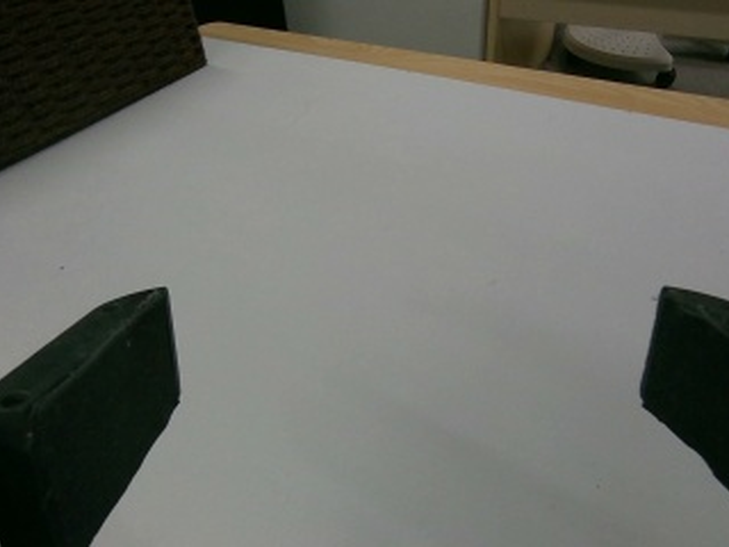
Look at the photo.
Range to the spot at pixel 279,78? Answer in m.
0.493 m
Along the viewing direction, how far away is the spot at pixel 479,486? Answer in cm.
18.8 cm
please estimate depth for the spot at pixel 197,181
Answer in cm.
36.9 cm
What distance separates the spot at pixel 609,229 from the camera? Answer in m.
0.286 m
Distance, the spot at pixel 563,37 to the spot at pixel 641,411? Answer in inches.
71.8 in
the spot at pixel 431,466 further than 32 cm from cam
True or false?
false
